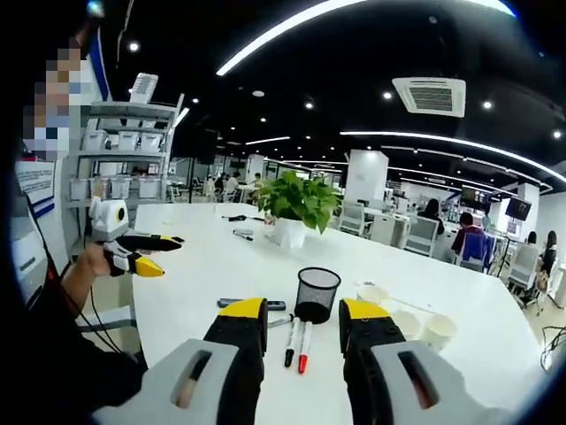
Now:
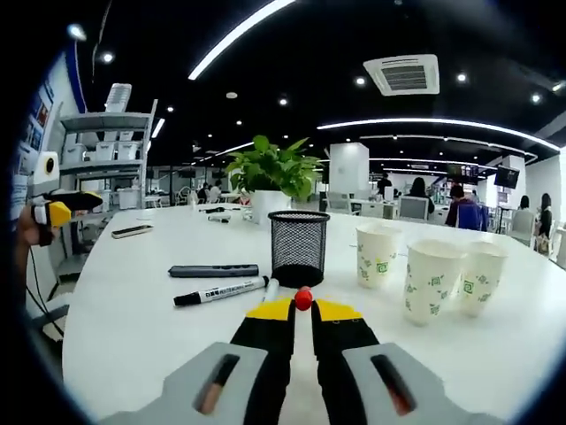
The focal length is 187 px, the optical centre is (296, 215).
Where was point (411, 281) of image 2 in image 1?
hidden
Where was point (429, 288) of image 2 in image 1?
hidden
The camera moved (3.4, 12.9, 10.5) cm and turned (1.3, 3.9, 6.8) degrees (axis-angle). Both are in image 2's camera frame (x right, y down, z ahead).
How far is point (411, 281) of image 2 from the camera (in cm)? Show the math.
Match in image 1: hidden, so can't triangulate
Depth by eye ≈ 15.5 cm
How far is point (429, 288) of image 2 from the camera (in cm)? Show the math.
Match in image 1: hidden, so can't triangulate
Depth by eye ≈ 13.5 cm
